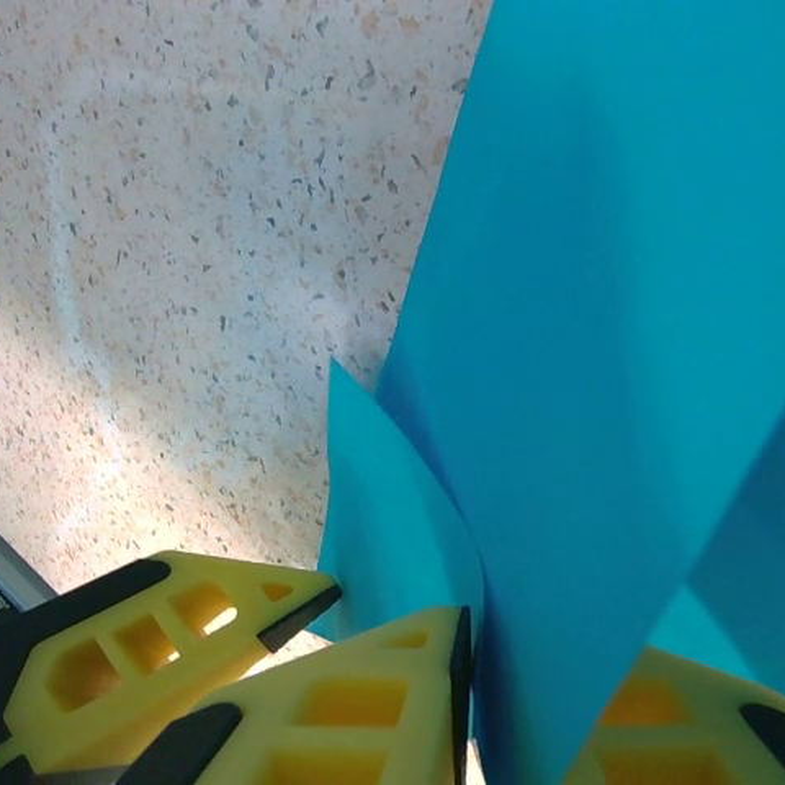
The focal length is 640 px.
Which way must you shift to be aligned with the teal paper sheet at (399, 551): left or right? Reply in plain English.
In this image, the teal paper sheet at (399, 551) sits on the gripper's left.

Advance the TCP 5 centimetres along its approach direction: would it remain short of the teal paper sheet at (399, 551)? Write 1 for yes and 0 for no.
0

